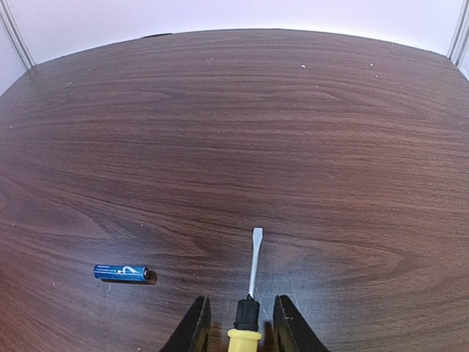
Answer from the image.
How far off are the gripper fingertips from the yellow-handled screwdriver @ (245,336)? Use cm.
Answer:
Estimated at 1.3 centimetres.
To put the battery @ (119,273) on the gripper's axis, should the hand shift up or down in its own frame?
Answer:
The gripper should go down.
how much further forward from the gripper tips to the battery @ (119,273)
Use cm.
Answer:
The battery @ (119,273): 4.8 centimetres.
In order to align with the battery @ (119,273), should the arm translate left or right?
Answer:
Left!
